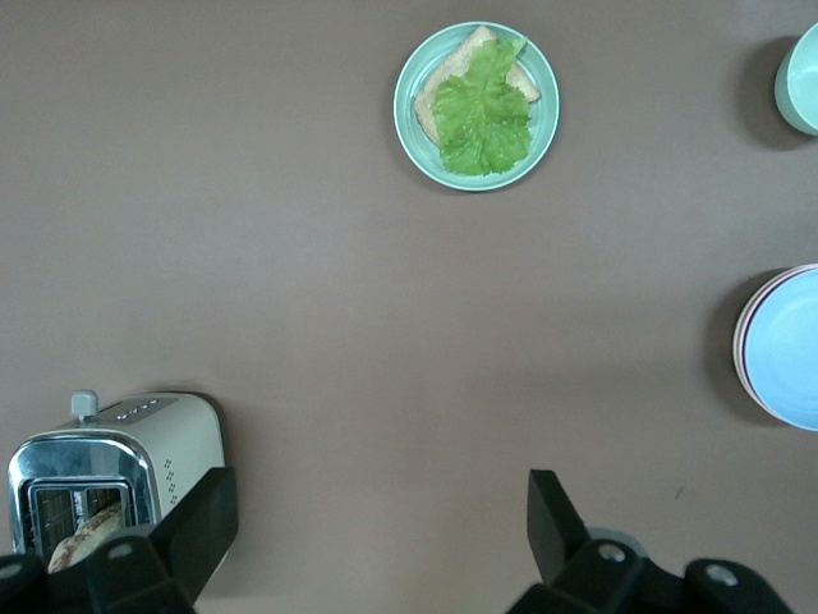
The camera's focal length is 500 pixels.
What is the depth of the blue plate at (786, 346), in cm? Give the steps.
Actual size ≈ 16.3 cm
Edges: (780, 285), (780, 418)
Size in pixels = 418 - 285 = 133 px
Depth = focal length * actual size / size in pixels = 500 * 16.3 / 133 = 61.3 cm
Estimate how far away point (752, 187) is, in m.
0.613
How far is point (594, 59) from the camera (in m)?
0.608
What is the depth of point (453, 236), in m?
0.630
